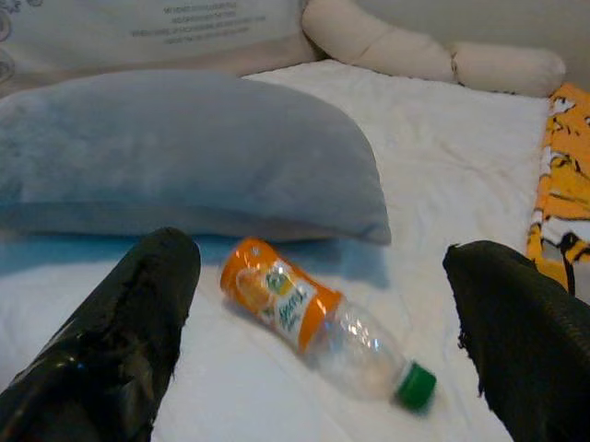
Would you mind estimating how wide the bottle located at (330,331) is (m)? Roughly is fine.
Maybe 0.06m.

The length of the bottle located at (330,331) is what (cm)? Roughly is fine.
18cm, roughly.

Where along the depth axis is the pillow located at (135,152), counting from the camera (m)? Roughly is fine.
0.32m from the camera.

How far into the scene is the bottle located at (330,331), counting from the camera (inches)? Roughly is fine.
It's roughly 12in from the lens.

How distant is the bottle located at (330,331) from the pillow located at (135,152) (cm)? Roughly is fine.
I get 22cm.

